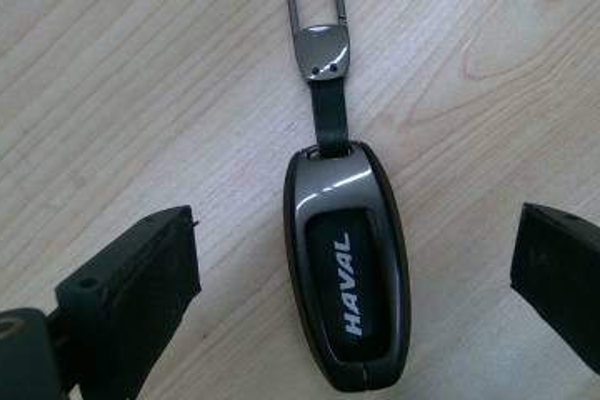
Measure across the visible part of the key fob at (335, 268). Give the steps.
Actual span ≈ 3.9 cm
Opposite edges: (290, 275), (406, 259)
Apparent span = sqrt((406 - 290)^2 + (275 - 259)^2) = 117 px
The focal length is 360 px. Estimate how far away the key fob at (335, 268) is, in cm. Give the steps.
Depth = focal length * actual span / apparent span = 360 * 3.9 / 117 = 12.0 cm
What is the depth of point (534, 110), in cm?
13.6
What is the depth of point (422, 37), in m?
0.138
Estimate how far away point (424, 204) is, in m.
0.139
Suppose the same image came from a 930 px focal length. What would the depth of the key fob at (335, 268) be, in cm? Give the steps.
Depth = focal length * actual span / apparent span = 930 * 3.9 / 117 = 31.0 cm
